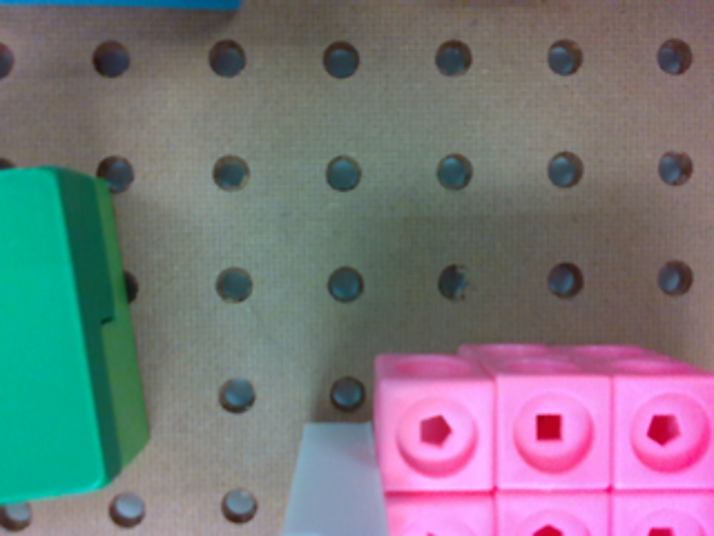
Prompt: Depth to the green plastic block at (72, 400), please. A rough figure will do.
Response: 0.12 m

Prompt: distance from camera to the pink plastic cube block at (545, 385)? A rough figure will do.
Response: 0.12 m

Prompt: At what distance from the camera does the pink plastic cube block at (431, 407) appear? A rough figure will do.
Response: 0.11 m

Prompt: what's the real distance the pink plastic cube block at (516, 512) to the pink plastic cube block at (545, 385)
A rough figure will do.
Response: 0.02 m

